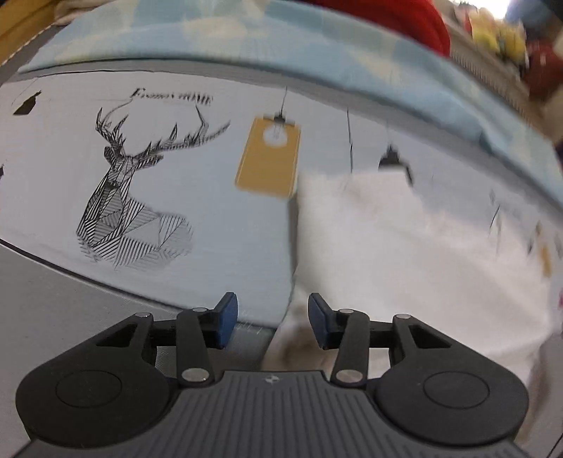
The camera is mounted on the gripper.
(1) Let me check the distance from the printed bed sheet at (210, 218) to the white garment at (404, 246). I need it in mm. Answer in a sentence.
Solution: They're about 208 millimetres apart.
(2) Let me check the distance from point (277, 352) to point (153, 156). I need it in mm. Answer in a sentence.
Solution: They're about 237 millimetres apart.
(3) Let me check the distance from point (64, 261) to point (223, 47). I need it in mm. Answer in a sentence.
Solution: They're about 394 millimetres apart.
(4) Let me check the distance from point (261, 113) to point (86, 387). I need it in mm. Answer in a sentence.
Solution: They're about 340 millimetres apart.
